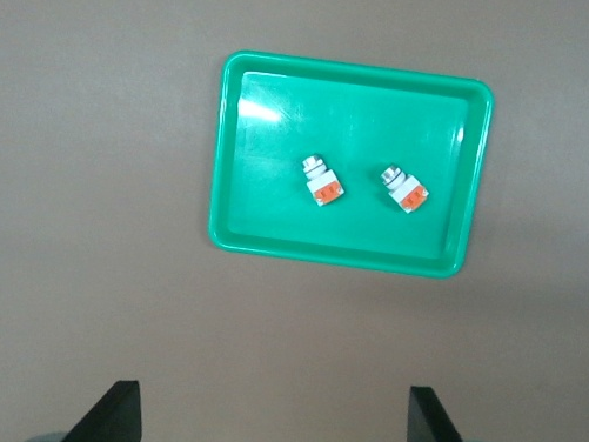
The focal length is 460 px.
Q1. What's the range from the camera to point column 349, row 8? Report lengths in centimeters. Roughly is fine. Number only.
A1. 58

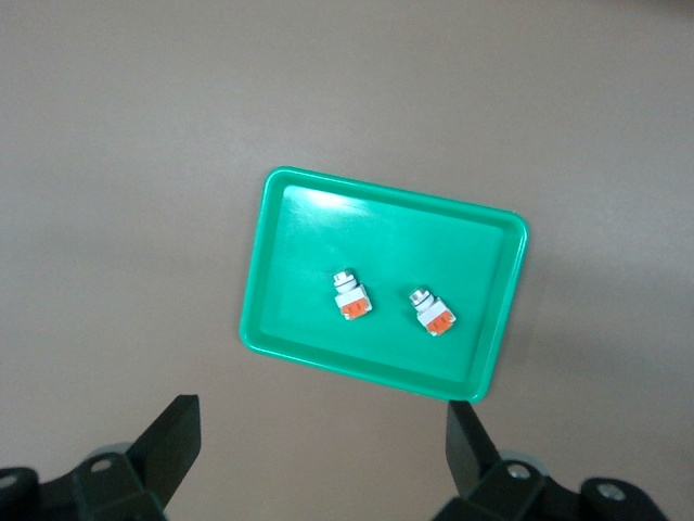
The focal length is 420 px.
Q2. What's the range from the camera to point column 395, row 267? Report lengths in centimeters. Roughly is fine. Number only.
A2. 56

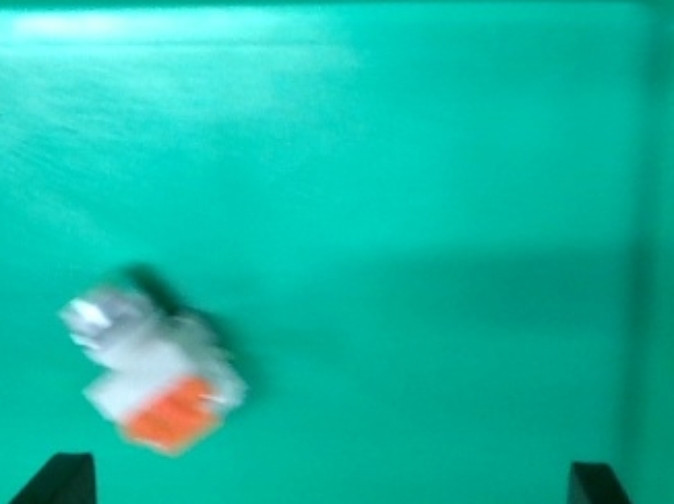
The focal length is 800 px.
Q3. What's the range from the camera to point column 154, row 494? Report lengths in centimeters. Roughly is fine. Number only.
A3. 33

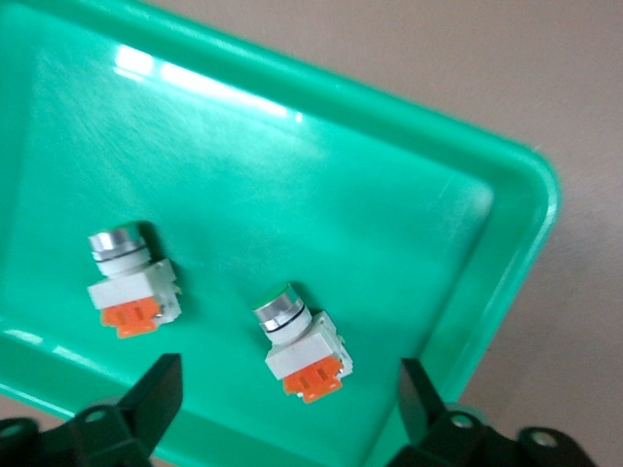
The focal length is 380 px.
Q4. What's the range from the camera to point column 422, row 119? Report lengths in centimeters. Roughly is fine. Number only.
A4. 18

